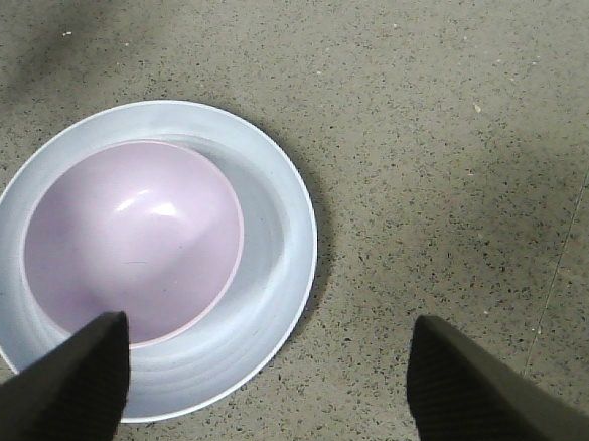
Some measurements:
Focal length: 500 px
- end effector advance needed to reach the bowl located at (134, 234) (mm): 230
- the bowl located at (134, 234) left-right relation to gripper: left
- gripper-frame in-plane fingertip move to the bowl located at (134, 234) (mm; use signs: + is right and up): [-97, -64]
